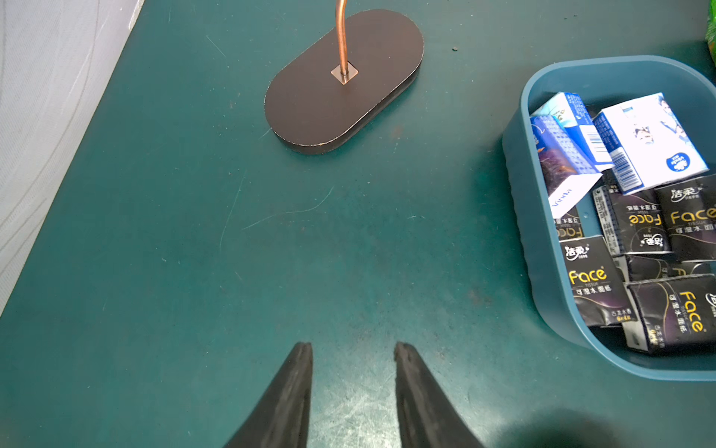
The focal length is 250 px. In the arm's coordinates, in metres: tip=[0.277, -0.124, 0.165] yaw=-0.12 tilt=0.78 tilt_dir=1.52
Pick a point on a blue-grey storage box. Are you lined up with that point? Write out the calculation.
Blue-grey storage box: at (612, 80)
Going straight down, the gripper lands at: (364, 325)
Error right in the picture ≈ 0.238 m
Error up in the picture ≈ 0.206 m
Picture right, in the arm's axes = (cos(yaw), sin(yaw)) = (cos(-0.12), sin(-0.12)) = (0.993, -0.120)
Picture up, in the arm's axes = (-sin(yaw), cos(yaw)) = (0.120, 0.993)
Move = error right × picture right + error up × picture up = 0.238 × (0.993, -0.120) + 0.206 × (0.120, 0.993) = (0.261, 0.176) m
New position = tip + move = (0.277, -0.124) + (0.261, 0.176) = (0.538, 0.052) m
Distance to move = √(0.261² + 0.176²) = 0.315 m
Lined up (within 0.02 m)? 0.315 ≥ 0.02, so no
